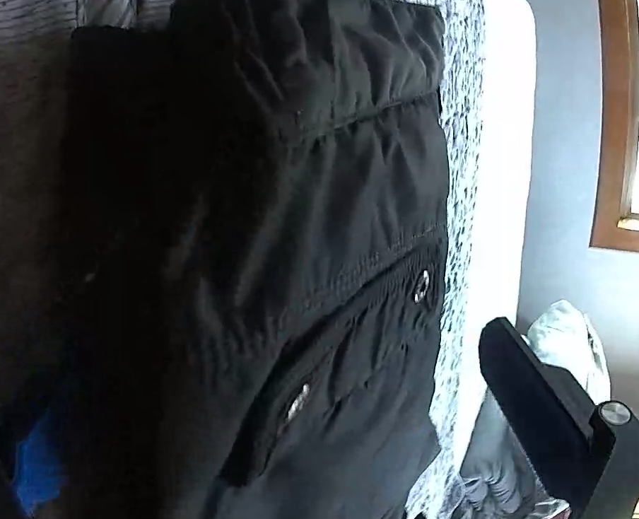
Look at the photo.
(1) Tell which is farther away: the surface at (70, 2) or the surface at (577, 281).
1. the surface at (577, 281)
2. the surface at (70, 2)
Solution: 1.
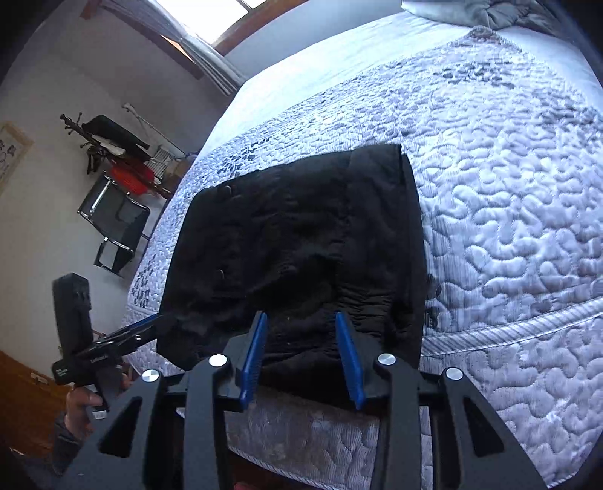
(2) Tell which is farther away: the surface at (156, 142) or the surface at (393, 325).
1. the surface at (393, 325)
2. the surface at (156, 142)
Solution: 2.
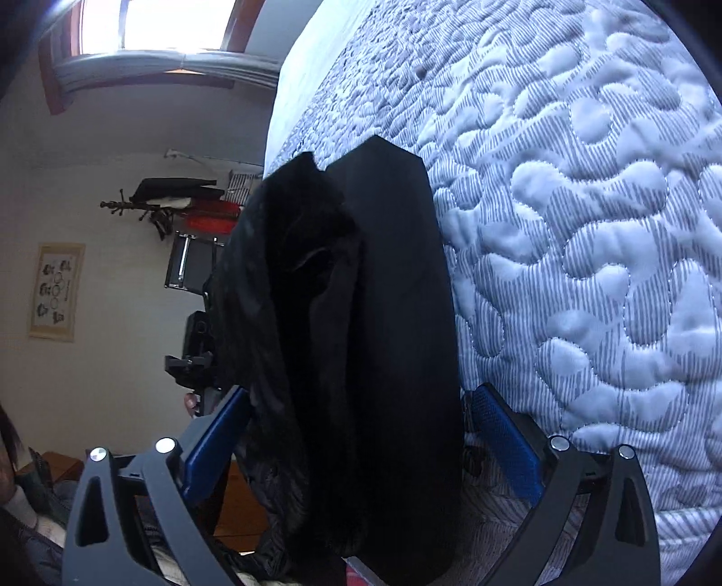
(3) Tell which is farther away: the surface at (159, 378) or the surface at (436, 327).
1. the surface at (436, 327)
2. the surface at (159, 378)
Solution: 2.
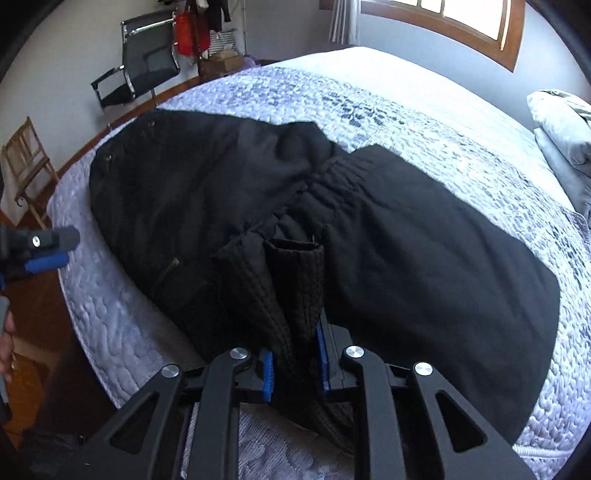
(4) Tell which is farther away: the surface at (365, 160) or the surface at (269, 302).
1. the surface at (365, 160)
2. the surface at (269, 302)
Solution: 1.
